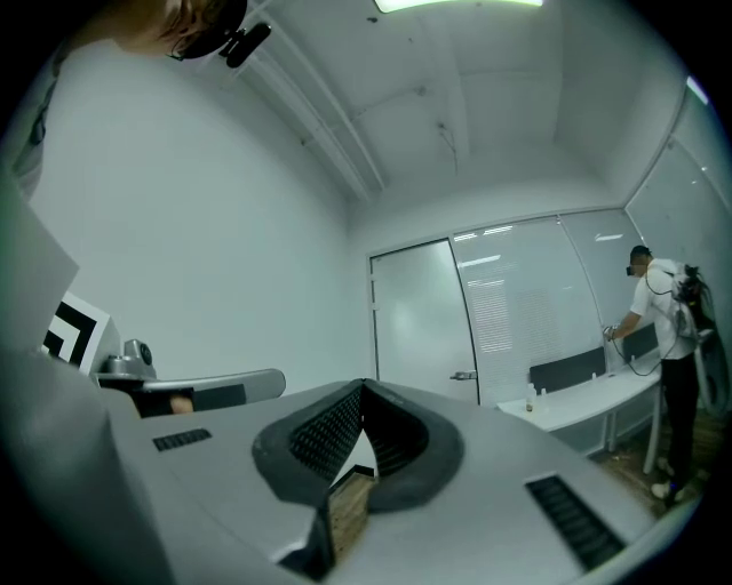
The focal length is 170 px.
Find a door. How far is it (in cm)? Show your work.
Pixel: (423, 320)
Edge pixels: (374, 330), (467, 319)
Apparent span = √((467 − 374)² + (330 − 319)²) = 94 px
True span ≈ 90.4 cm
Depth = focal length × true span / apparent span = 170 × 90.4 / 94 = 163.5 cm
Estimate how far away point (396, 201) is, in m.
2.107
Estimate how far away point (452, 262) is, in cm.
160.7
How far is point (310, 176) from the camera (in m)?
1.693
